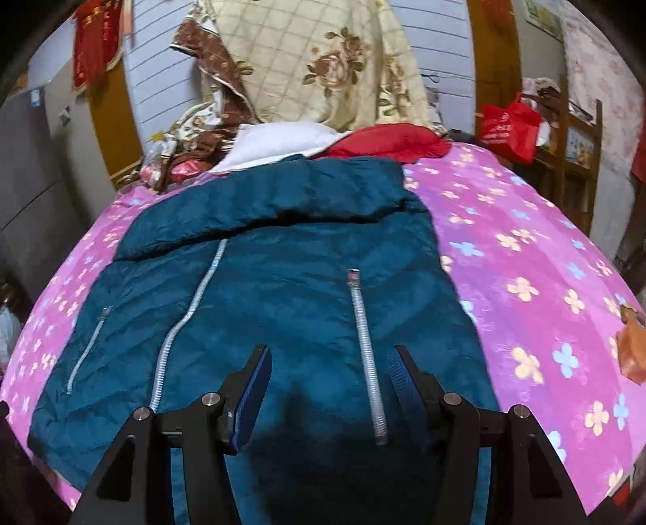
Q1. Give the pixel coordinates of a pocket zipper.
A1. (365, 351)

